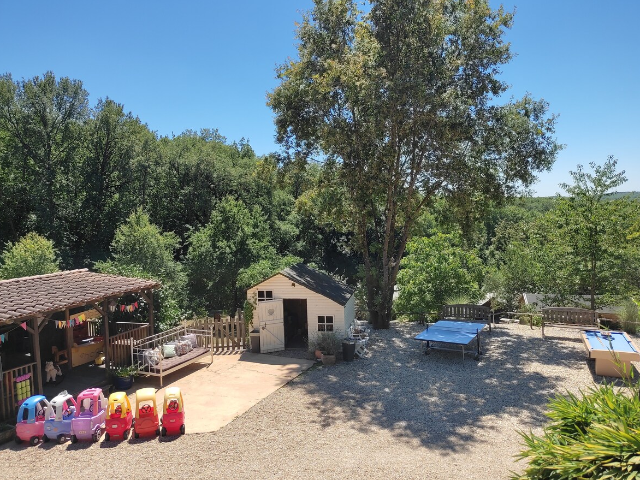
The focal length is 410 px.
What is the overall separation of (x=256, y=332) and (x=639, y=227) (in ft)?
63.3

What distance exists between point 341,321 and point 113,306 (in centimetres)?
671

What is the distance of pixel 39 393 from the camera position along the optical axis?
9.15 metres

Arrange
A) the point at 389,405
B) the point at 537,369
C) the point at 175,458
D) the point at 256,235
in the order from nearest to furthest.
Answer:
the point at 175,458
the point at 389,405
the point at 537,369
the point at 256,235

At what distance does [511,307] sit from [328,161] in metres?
16.8

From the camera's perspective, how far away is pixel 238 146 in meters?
45.5

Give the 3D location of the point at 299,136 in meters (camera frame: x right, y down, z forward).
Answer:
(-0.78, -3.90, 15.39)

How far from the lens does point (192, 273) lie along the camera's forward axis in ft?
72.5

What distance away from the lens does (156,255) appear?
2001cm

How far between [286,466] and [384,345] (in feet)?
25.7

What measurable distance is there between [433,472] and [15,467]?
7.15 m

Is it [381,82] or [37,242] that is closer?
[381,82]

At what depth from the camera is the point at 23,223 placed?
27639 millimetres

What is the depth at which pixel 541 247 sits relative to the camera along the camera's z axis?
2217 cm

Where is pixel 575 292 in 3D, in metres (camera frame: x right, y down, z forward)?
(12.04, 2.47, 19.12)

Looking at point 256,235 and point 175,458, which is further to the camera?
point 256,235

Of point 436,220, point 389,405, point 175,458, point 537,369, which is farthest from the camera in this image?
point 436,220

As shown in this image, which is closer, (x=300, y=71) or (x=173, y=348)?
(x=173, y=348)

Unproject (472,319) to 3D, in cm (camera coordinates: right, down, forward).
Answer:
(578, 300, 1537)

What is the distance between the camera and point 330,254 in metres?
36.2

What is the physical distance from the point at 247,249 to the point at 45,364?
11.8 meters

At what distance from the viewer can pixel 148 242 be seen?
1978 cm

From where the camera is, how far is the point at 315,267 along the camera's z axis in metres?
22.0
